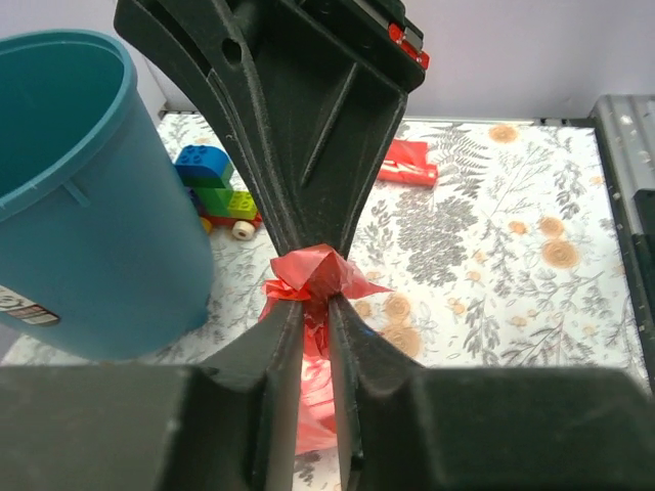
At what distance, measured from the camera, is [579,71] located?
58.1 cm

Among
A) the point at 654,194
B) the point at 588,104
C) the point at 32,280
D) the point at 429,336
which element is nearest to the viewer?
the point at 32,280

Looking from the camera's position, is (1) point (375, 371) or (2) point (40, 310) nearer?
(1) point (375, 371)

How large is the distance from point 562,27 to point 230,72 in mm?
599

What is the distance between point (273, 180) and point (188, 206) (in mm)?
317

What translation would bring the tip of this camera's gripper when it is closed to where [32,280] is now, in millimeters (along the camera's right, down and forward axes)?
(-204, 5, 134)

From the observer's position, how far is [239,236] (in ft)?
1.753

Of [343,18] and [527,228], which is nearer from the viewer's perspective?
[343,18]

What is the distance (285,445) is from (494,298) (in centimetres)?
41.9

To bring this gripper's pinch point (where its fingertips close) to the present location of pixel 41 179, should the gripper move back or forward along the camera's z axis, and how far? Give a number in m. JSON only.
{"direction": "forward", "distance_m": 0.086}

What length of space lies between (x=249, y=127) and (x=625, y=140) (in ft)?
2.065

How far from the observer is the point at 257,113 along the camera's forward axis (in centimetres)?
12.6

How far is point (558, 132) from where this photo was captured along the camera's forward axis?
581 mm

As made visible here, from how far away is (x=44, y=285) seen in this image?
29.2 cm

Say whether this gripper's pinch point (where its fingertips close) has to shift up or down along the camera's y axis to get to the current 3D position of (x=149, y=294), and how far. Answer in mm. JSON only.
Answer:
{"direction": "down", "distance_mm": 24}

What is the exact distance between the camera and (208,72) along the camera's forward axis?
138 mm

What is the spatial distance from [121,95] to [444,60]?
0.491m

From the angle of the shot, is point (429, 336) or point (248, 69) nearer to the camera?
point (248, 69)

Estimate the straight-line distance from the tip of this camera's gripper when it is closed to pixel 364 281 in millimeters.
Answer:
25

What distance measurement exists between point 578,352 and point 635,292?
0.102 meters

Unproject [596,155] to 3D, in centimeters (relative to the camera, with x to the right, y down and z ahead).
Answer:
(38.0, -12.8, 54.5)

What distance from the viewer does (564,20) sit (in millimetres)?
533

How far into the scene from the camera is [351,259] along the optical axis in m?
0.501

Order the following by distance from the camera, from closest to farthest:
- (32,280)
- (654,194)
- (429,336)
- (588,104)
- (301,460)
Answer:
(32,280), (301,460), (429,336), (654,194), (588,104)

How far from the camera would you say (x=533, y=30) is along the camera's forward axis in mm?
548

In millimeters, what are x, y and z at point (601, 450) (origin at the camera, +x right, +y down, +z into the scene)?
(21, 15, 29)

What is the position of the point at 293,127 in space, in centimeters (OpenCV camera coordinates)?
(-0.9, -4.2, 13.7)
